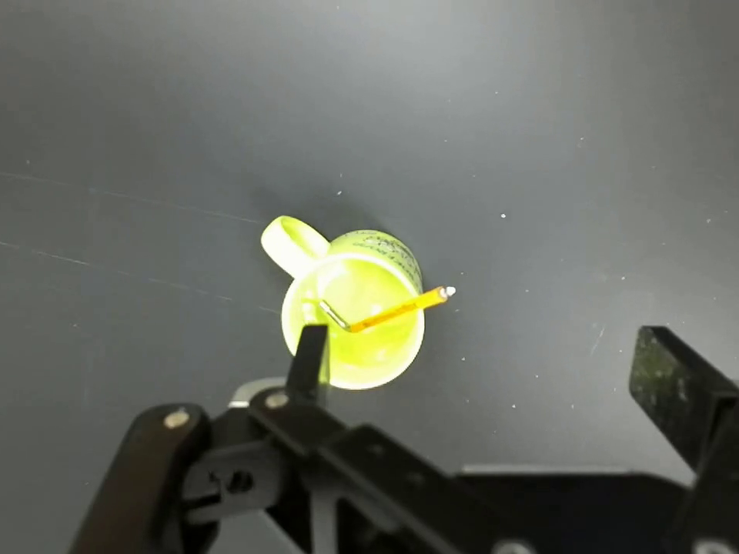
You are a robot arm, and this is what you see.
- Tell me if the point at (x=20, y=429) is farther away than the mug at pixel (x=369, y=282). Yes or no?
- Yes.
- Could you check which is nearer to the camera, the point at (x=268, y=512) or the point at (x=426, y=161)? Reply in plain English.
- That would be the point at (x=268, y=512).
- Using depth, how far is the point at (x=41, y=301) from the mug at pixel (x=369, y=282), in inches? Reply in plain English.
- About 10.6 inches.
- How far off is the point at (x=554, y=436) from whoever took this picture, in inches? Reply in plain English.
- Depth: 17.7 inches.
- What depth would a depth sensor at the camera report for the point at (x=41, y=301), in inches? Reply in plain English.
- Somewhere near 18.0 inches.
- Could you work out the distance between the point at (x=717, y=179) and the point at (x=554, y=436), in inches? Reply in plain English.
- They're about 8.9 inches apart.
